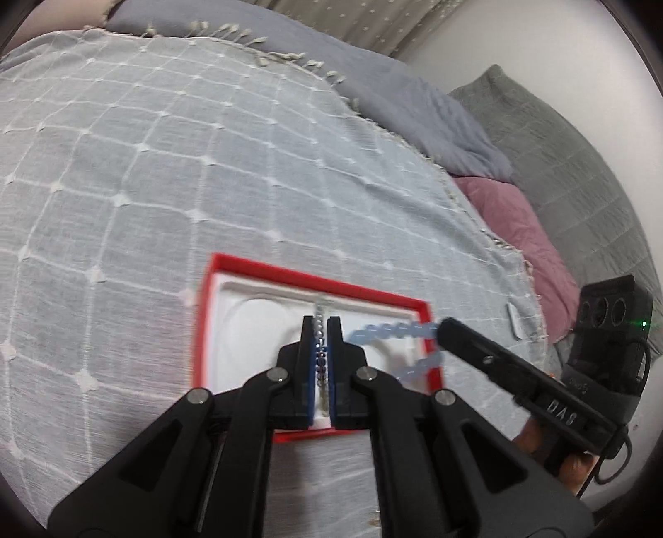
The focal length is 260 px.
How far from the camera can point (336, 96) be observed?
0.455m

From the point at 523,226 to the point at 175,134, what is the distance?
94.0cm

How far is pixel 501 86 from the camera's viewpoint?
902mm

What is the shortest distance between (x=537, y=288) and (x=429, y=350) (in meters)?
0.631

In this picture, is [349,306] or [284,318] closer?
[284,318]

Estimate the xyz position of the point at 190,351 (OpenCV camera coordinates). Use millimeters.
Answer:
(-83, 58, 140)

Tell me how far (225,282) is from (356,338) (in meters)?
0.093

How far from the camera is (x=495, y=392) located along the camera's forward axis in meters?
0.305

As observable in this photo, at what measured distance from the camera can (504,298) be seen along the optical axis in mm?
521

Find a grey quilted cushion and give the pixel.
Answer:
[580, 166]

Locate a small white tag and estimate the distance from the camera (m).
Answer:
(514, 319), 0.485 m

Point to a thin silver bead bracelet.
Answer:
(320, 319)

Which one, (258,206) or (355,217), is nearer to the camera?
(258,206)

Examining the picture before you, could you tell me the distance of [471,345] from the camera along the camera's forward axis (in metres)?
0.122

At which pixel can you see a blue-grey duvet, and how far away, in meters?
[414,104], 0.843 meters

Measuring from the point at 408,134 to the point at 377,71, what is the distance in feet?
1.503

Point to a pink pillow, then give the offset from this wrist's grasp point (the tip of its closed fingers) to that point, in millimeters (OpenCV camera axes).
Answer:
(518, 224), offset (653, -155, 520)

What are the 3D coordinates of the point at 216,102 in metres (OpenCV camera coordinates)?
(-0.142, -0.217, 0.280)

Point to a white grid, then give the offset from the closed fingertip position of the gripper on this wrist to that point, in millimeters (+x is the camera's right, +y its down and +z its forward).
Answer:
(166,166), offset (-141, -122, 62)

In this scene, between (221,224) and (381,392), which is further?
(221,224)

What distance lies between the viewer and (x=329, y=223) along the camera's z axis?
0.275 metres

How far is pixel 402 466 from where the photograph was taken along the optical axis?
0.137 feet

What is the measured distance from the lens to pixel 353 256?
0.271m
